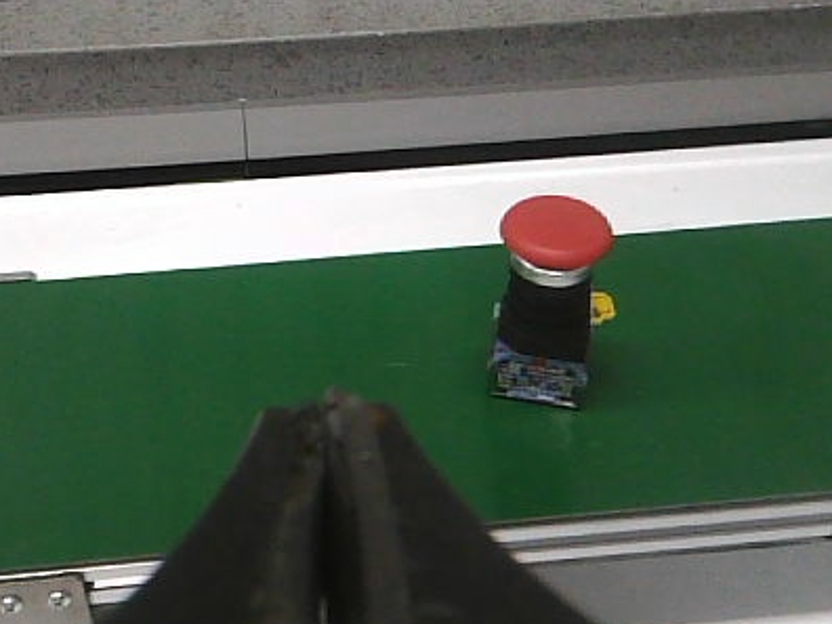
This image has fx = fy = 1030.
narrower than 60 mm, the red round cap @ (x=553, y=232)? yes
